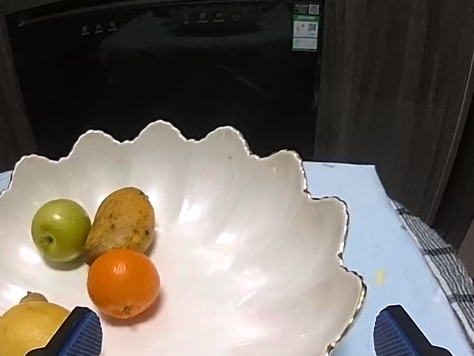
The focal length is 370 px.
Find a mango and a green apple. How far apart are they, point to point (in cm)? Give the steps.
Mango: pixel (120, 224), depth ≈ 25.6 cm
Green apple: pixel (60, 229), depth ≈ 24.8 cm
Offset in the image plane ≈ 4.6 cm
Depth offset = 25.6 − 24.8 = 0.8 cm
Straight-line distance = √(offset in the image plane² + depth offset²) = √(4.6² + 0.8²) = 4.7 cm
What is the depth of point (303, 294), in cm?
21.8
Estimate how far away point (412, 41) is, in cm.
57.4
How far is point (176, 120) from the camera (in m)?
0.693
